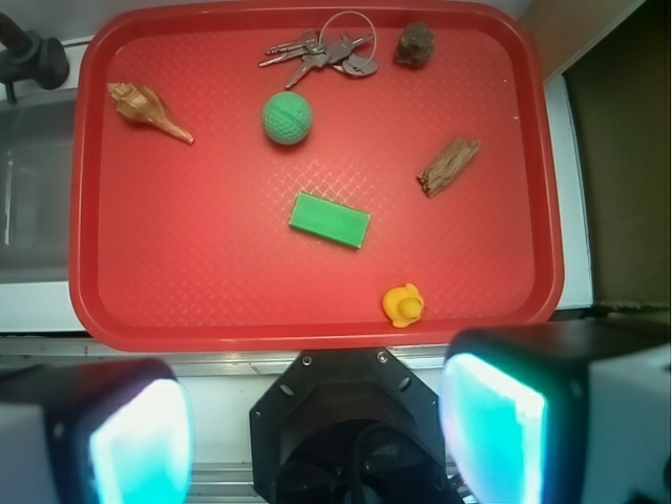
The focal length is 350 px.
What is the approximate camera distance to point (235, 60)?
0.979ft

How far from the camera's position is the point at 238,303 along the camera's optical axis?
0.932ft

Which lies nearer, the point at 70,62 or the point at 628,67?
the point at 628,67

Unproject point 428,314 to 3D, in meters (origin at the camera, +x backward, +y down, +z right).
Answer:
(-0.287, 0.048, 0.091)

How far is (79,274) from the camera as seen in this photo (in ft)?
0.899

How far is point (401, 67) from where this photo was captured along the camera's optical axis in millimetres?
302

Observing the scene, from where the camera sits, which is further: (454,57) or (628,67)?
(454,57)

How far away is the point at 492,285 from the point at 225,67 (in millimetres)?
299

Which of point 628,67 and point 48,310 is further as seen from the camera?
point 48,310

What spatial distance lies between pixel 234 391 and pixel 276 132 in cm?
21.0

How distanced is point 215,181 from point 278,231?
6.8 centimetres

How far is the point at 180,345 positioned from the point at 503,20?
0.398 metres

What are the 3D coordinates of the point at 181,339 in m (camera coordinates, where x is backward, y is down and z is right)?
(-0.271, 0.065, -0.109)

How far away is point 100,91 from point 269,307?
24.1 centimetres

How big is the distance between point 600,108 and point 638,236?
11.6 cm

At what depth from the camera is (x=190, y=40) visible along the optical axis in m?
0.299

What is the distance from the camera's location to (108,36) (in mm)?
286

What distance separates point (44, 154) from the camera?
0.297 meters

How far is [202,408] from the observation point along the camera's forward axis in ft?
0.921

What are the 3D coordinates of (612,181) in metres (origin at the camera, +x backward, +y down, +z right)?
(-0.274, -0.065, 0.249)

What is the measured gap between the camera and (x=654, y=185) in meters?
0.233
